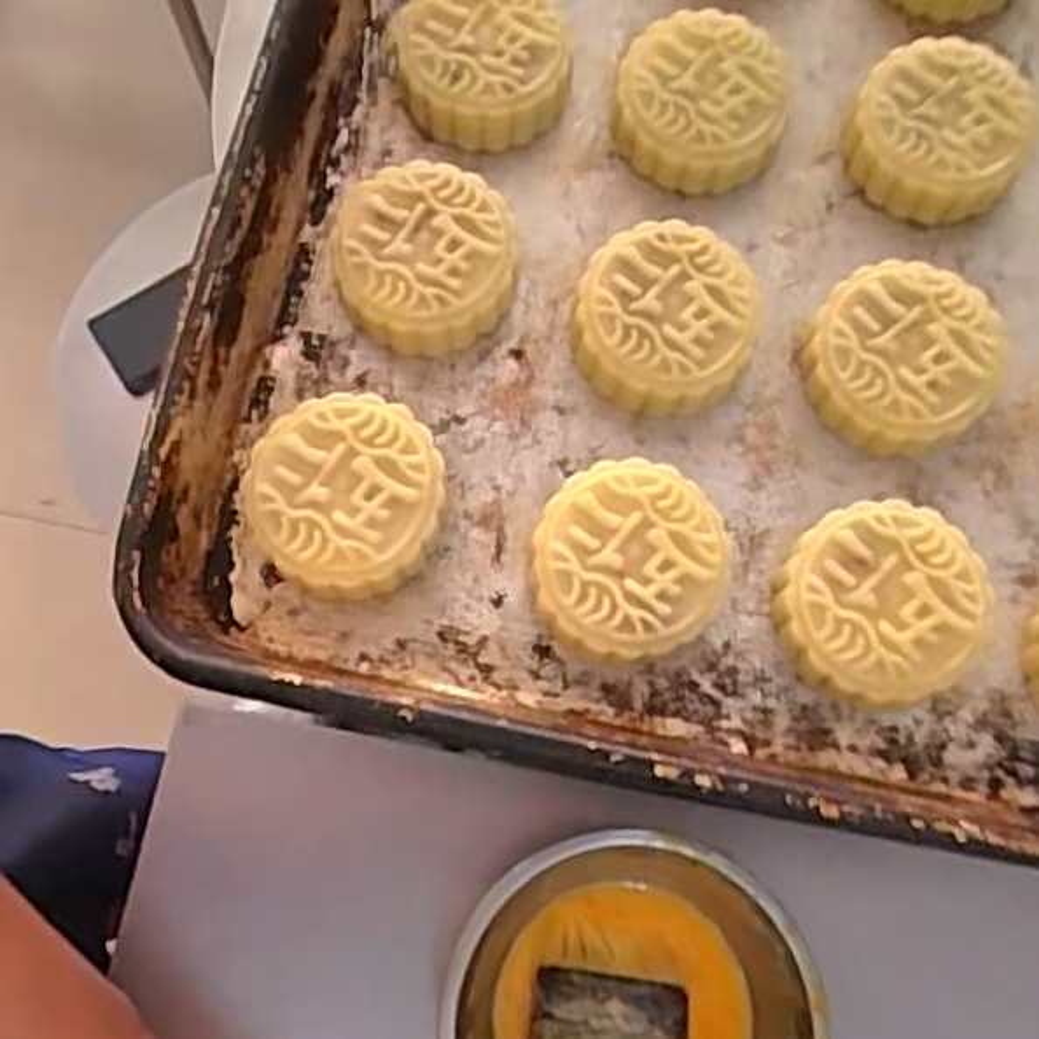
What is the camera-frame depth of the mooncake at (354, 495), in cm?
37.2
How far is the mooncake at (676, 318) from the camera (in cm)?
39.8
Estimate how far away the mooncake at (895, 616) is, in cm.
36.3
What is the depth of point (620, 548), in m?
0.356
